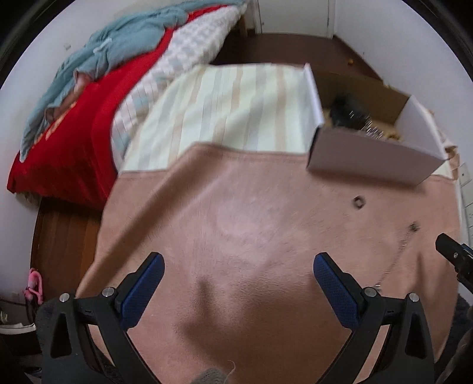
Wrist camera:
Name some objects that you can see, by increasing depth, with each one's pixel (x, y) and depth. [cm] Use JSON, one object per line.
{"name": "dark metal ring", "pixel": [359, 201], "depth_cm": 16.9}
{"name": "black plastic object", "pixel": [345, 111], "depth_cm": 17.7}
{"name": "bed", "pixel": [215, 180], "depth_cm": 20.1}

